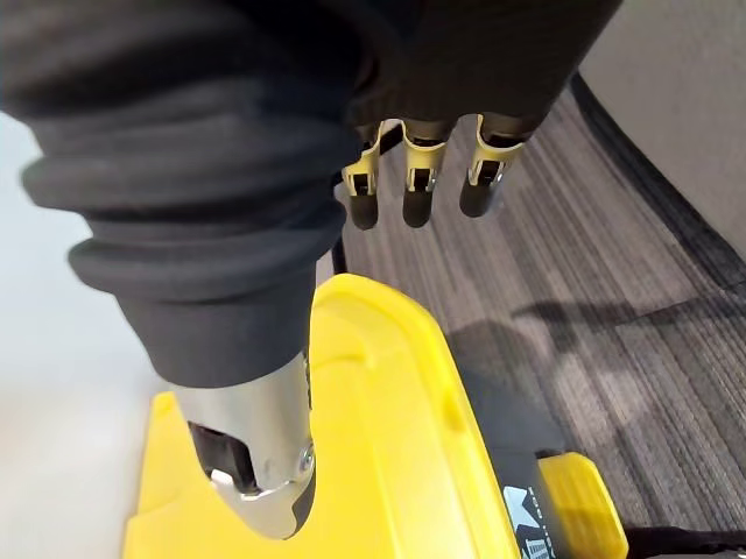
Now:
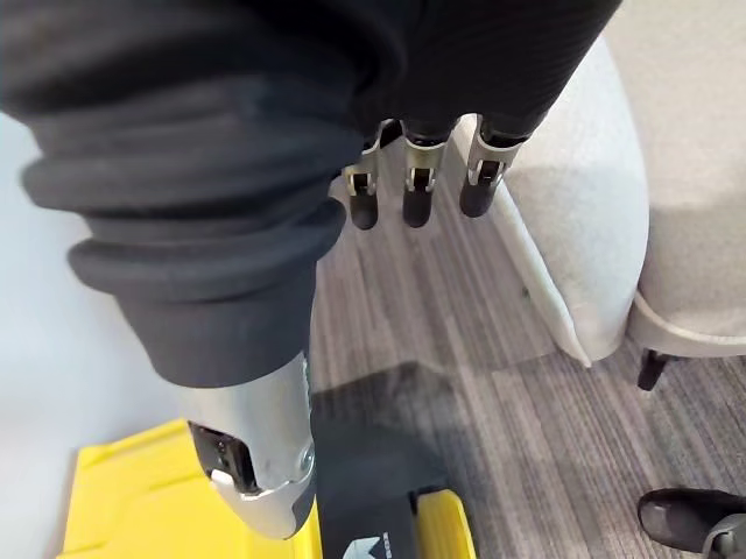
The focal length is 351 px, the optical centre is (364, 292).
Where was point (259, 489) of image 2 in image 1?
on the gripper
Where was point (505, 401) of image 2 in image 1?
[637, 356]
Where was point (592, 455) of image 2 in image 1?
out of view
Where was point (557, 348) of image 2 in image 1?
[700, 293]
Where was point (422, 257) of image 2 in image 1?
[508, 212]
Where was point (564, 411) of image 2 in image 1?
[717, 363]
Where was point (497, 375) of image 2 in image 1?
[622, 329]
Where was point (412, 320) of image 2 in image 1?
[503, 278]
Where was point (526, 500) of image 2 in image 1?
[679, 468]
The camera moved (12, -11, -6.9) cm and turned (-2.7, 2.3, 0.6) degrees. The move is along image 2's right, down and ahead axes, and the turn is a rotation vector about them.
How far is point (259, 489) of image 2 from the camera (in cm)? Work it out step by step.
Match in image 1: it moves with the camera, so can't triangulate
Depth: about 7.0 cm
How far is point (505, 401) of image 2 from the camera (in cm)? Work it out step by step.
Match in image 1: (637, 356)
Lens distortion: small
Without the rotation = (637, 356) rotated by (2.7, -2.3, -0.6) degrees = (614, 335)
Shift in x = 614 - 505 = 109 px
Pixels from centre = 614 - 364 = 250 px
Depth = (focal length * move right - pixels from centre * move ahead) / shift = (351 * 12 - 250 * (-6.9)) / 109 = (4212 - (-1725)) / 109 = 5937 / 109 = 54.5 cm
